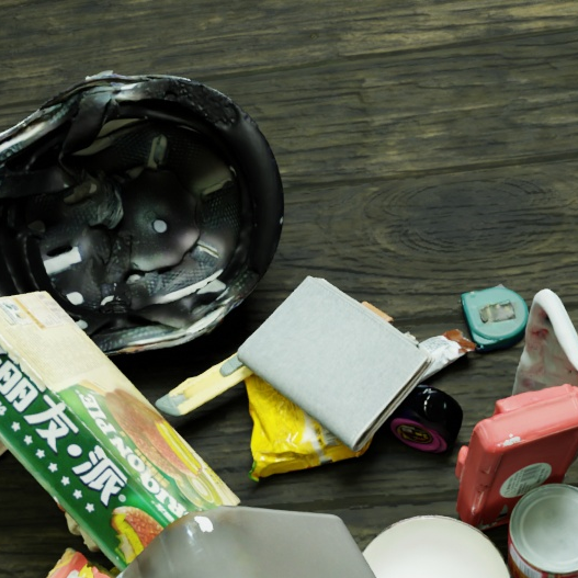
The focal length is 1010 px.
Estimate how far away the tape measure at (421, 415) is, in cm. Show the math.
Edges: (399, 405), (456, 442)
Actual size ≈ 5.4 cm
Apparent size = sqrt((456 - 399)^2 + (442 - 405)^2) = 68 px
Depth = focal length * actual size / apparent size = 1010 * 5.4 / 68 = 80.2 cm
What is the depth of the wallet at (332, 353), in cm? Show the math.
Edges: (272, 312), (396, 408)
Actual size ≈ 12.7 cm
Apparent size = sqrt((396 - 272)^2 + (408 - 312)^2) = 157 px
Depth = focal length * actual size / apparent size = 1010 * 12.7 / 157 = 81.7 cm
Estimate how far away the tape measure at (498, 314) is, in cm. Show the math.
Edges: (466, 323), (528, 309)
Actual size ≈ 5.4 cm
Apparent size = sqrt((528 - 466)^2 + (323 - 309)^2) = 64 px
Depth = focal length * actual size / apparent size = 1010 * 5.4 / 64 = 85.2 cm
